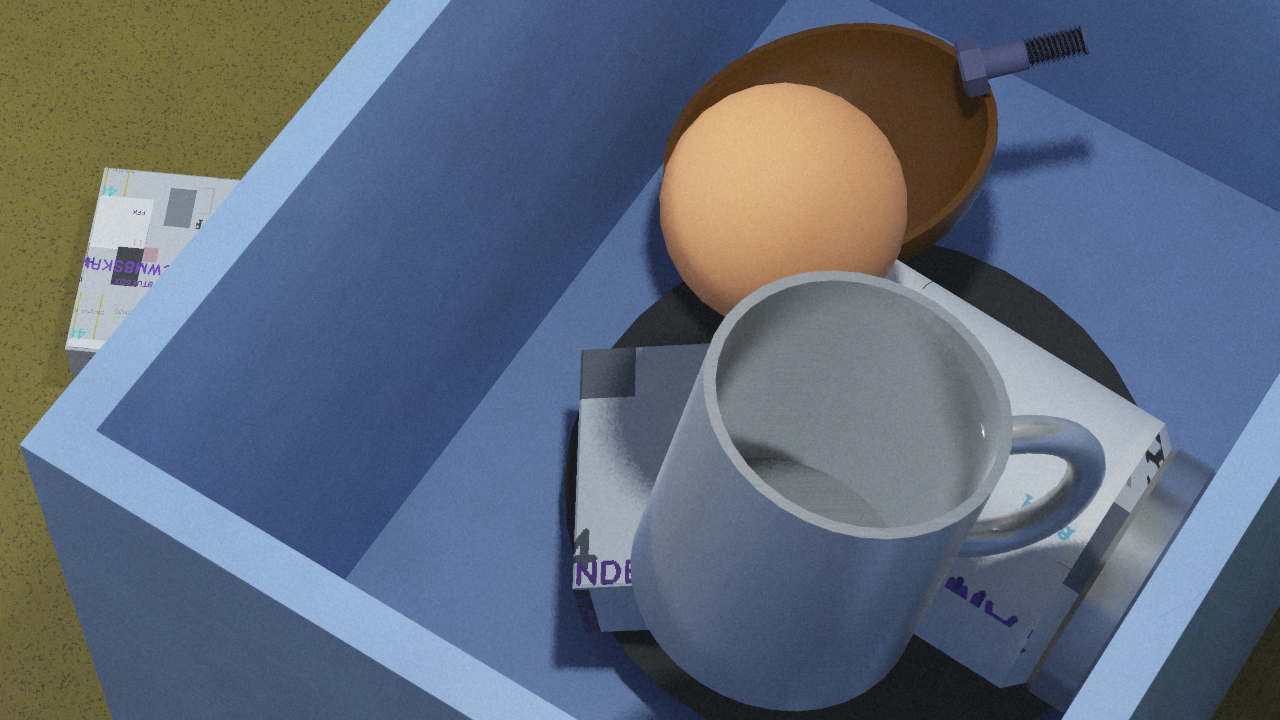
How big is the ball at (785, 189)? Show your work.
Physical span ≈ 6.5 cm
Edges: (660, 220), (899, 162)
Span in the image = √((899 - 660)² + (220 - 162)²) = 246 px
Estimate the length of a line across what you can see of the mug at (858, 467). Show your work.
Physical span ≈ 11.6 cm
Edges: (686, 671), (972, 333)
Span in the image = √((972 - 686)² + (671 - 333)²) = 443 px
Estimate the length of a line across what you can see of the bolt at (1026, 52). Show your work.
Physical span ≈ 3.9 cm
Edges: (960, 69), (1085, 38)
Span in the image = √((1085 - 960)² + (69 - 38)²) = 129 px
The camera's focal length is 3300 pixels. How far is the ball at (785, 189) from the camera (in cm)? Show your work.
Distance from the camera = focal length · physical span / span in the image = 3300 · 6.5 / 246 = 87.2 cm
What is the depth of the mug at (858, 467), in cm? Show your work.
Distance from the camera = focal length · physical span / span in the image = 3300 · 11.6 / 443 = 86.4 cm
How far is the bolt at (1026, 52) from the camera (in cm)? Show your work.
Distance from the camera = focal length · physical span / span in the image = 3300 · 3.9 / 129 = 99.8 cm
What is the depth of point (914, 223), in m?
1.019
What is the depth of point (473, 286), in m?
0.990
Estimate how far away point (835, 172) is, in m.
0.858
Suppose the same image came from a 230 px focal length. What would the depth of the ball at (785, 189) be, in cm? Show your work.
Distance from the camera = focal length · physical span / span in the image = 230 · 6.5 / 246 = 6.1 cm
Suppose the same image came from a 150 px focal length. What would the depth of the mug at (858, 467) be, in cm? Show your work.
Distance from the camera = focal length · physical span / span in the image = 150 · 11.6 / 443 = 3.9 cm
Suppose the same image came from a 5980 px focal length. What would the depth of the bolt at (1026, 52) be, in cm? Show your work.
Distance from the camera = focal length · physical span / span in the image = 5980 · 3.9 / 129 = 180.8 cm
